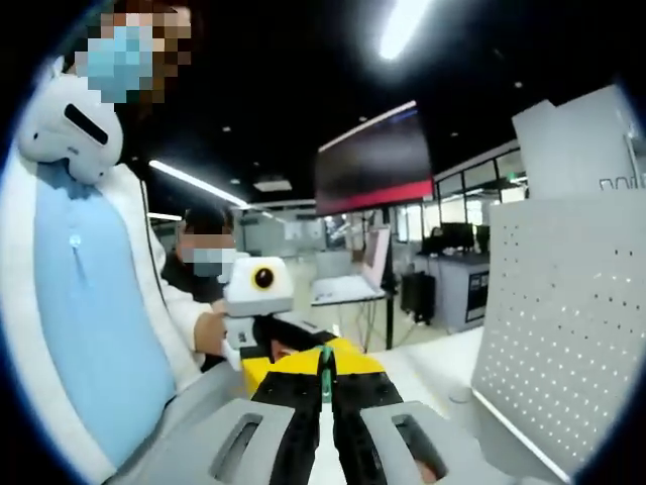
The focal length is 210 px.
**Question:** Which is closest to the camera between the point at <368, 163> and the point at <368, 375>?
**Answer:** The point at <368, 375>.

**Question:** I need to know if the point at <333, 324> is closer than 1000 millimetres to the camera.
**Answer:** No.

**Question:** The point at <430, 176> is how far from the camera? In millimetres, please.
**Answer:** About 551 millimetres.

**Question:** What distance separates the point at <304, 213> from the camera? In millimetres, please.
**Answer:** About 4787 millimetres.

